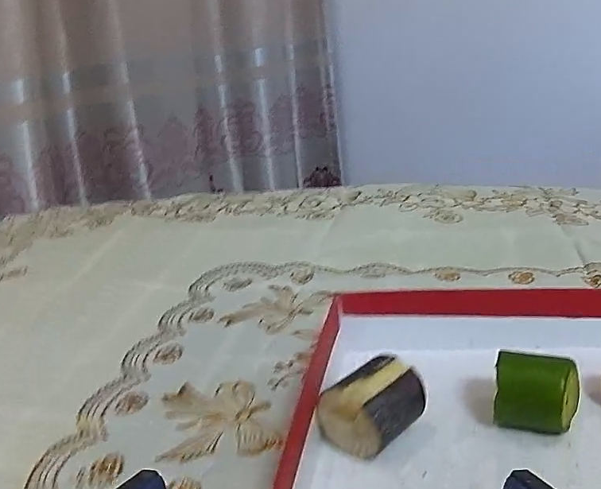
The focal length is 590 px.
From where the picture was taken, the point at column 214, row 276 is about 17.9 in away.
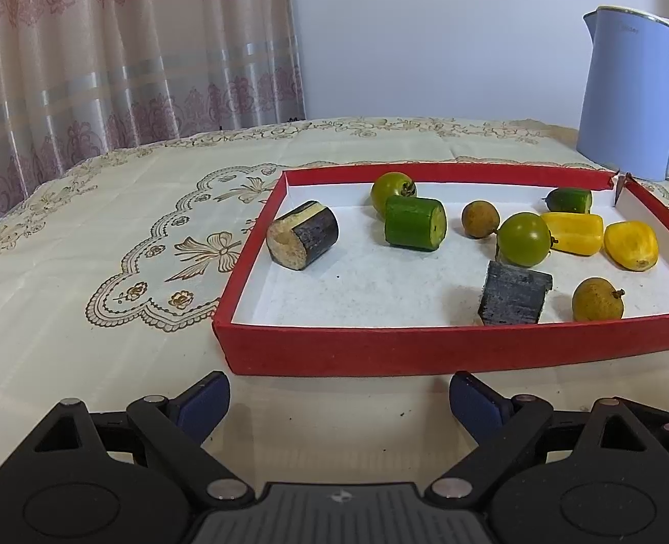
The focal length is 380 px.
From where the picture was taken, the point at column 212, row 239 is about 11.5 in away.
